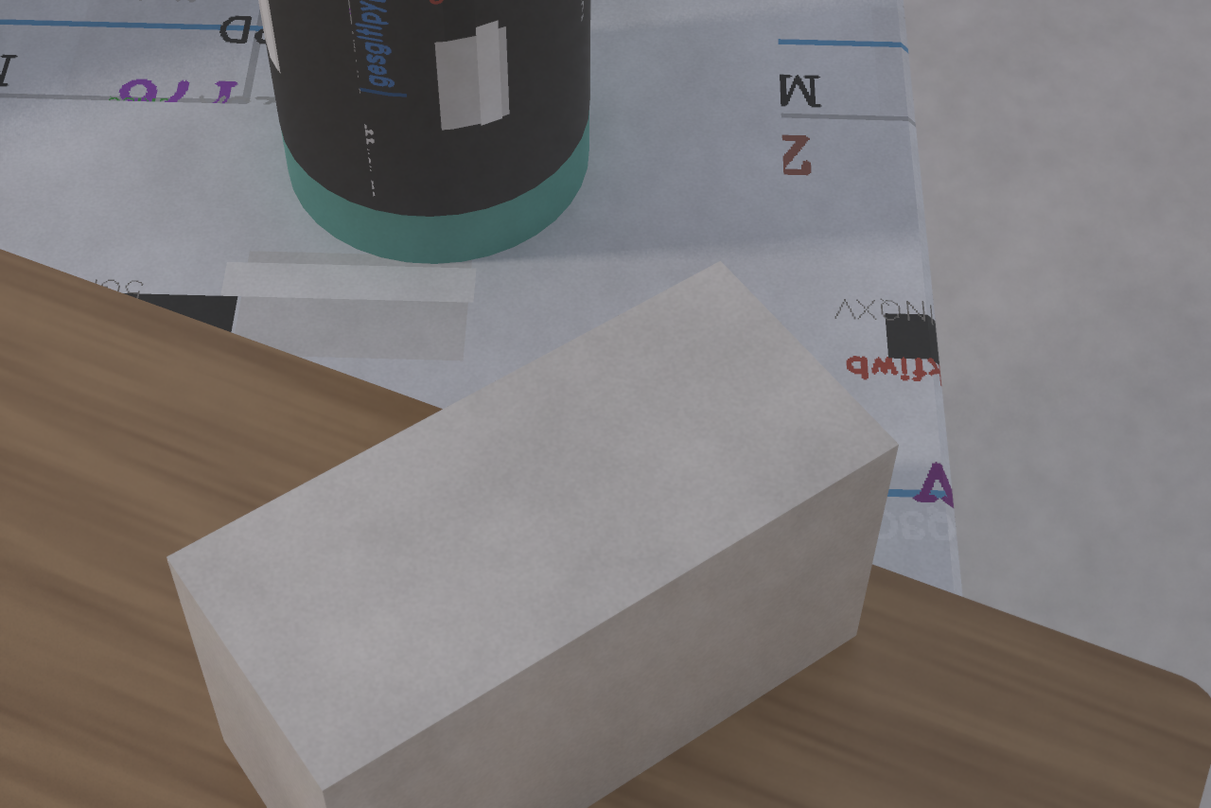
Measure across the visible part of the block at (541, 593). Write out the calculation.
Real size ≈ 12.3 cm
Edge pixels: (235, 757), (872, 417)
Size in pixels = sqrt((872 - 235)^2 + (757 - 417)^2) = 722 px
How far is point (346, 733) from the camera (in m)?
0.281
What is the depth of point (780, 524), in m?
0.307
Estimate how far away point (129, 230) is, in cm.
42.2
